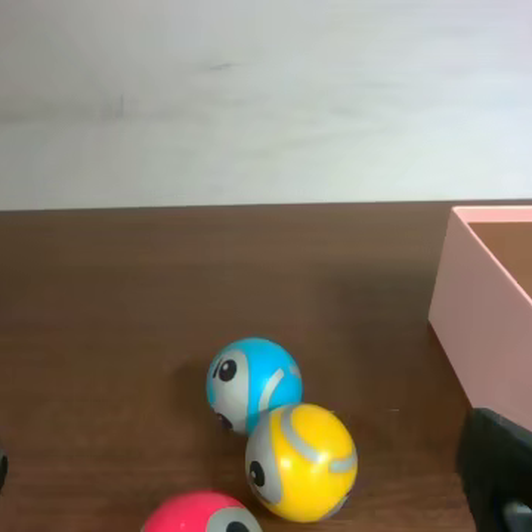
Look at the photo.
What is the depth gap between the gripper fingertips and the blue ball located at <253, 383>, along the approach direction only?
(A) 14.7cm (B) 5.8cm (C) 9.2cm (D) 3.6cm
(A)

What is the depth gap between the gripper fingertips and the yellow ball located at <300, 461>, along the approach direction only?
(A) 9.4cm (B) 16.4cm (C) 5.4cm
(A)

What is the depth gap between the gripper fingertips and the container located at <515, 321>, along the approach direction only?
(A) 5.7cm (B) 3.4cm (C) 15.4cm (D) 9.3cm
(C)

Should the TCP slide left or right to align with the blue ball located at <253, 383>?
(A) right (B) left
(A)

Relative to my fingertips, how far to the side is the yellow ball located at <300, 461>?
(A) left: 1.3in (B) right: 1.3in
(B)

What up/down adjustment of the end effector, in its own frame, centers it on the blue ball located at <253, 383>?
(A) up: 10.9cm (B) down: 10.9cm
(B)

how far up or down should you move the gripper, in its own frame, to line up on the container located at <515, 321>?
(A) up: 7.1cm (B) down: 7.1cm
(B)

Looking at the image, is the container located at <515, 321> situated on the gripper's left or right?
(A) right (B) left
(A)

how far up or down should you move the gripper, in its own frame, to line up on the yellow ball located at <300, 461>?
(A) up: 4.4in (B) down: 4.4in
(B)

